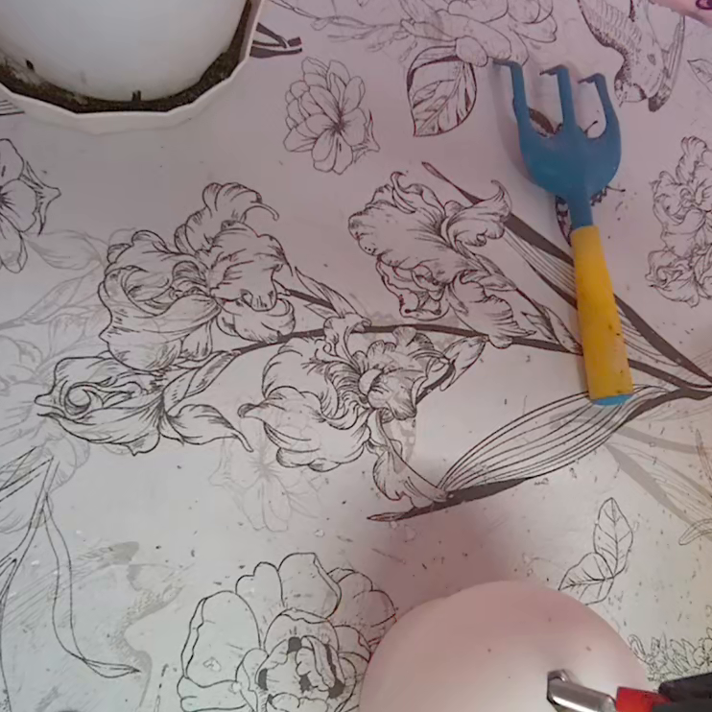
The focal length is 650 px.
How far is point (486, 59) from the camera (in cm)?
41.6
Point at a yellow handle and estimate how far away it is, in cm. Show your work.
Location: (602, 329)
Edge pixels: (584, 227), (612, 402)
Span in the image = √((612 - 584)² + (402 - 227)²) = 177 px
Actual span ≈ 10.2 cm
Depth = focal length · actual span / span in the image = 650 · 10.2 / 177 = 37.5 cm
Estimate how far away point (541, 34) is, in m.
0.44
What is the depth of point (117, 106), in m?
0.31
